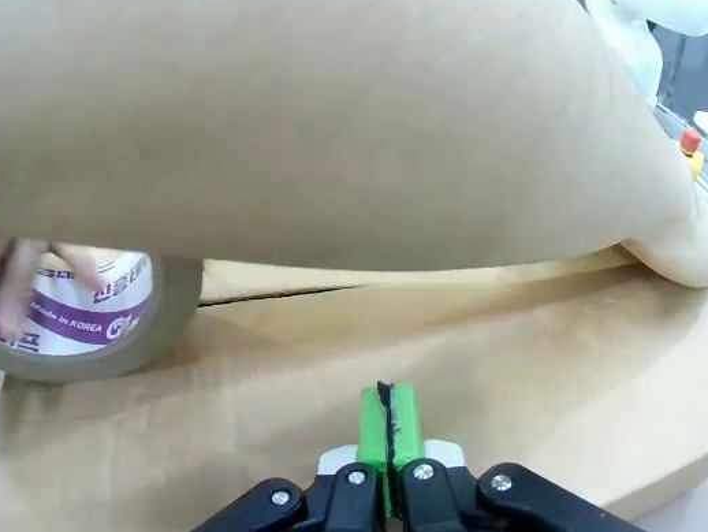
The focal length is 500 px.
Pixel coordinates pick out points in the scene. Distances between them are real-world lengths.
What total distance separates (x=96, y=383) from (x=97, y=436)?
0.036 m

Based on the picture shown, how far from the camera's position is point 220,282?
0.217m

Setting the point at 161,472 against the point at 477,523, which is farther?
the point at 161,472

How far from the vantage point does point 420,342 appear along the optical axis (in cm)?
18.3

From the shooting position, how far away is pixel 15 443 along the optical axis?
0.143 m

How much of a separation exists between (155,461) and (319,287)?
0.104 m

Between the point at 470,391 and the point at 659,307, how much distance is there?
0.391 ft

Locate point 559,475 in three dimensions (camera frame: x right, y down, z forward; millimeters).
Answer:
(67, 68, 142)

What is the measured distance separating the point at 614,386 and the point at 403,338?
8.4 centimetres

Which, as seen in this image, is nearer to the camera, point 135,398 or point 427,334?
point 135,398

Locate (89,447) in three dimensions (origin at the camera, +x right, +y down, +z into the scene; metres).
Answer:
(-0.091, 0.062, 0.145)

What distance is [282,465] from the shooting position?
14.6cm

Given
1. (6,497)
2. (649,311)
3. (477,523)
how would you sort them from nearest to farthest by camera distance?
(477,523), (6,497), (649,311)

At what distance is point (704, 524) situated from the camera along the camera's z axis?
211 mm

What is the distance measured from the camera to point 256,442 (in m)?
0.152

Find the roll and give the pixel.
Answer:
[59, 317]

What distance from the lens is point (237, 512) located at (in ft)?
0.286

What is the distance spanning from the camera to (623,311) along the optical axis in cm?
19.9
